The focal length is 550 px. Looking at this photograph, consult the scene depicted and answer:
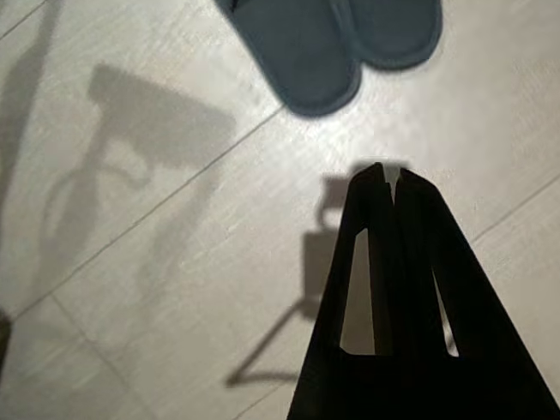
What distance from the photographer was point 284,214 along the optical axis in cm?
50.3

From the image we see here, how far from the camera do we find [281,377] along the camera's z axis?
52.1 cm

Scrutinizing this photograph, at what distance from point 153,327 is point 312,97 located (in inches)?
10.12

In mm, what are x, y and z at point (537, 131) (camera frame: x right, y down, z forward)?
(230, -71, 468)

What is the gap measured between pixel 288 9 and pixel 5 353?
16.15 inches

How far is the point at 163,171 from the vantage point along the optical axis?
0.510 meters

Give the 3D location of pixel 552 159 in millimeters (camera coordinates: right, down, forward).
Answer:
(245, -46, 469)

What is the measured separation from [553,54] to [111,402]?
0.518m

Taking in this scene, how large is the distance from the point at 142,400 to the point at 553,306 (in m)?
0.396

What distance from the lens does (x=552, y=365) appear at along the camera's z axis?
491 mm

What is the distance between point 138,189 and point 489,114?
32.2 centimetres

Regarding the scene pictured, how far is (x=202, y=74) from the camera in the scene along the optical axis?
49.5 cm

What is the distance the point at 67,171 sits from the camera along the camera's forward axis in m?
0.520

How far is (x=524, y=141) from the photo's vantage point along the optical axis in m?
0.470

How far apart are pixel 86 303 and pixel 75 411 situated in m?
0.106

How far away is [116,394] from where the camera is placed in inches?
21.29

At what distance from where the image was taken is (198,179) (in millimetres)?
507

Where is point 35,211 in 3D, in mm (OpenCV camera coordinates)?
(-220, 1, 527)
